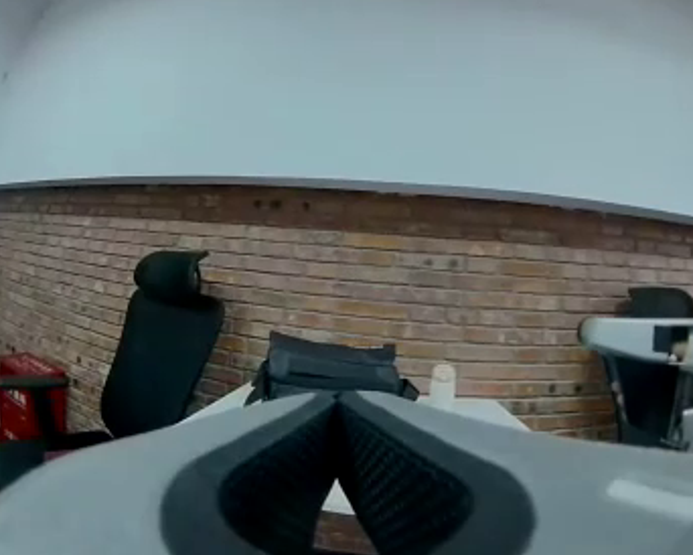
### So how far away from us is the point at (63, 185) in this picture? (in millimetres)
It's roughly 1122 millimetres from the lens.

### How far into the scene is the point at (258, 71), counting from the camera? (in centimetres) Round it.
That's 96 centimetres.

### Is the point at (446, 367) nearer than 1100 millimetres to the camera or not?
Yes

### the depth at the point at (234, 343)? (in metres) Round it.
I'd estimate 1.04 metres.

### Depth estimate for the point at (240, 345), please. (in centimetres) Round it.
The point at (240, 345) sits about 104 centimetres away.

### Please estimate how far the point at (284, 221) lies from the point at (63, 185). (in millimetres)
Around 1184 millimetres, point to point.

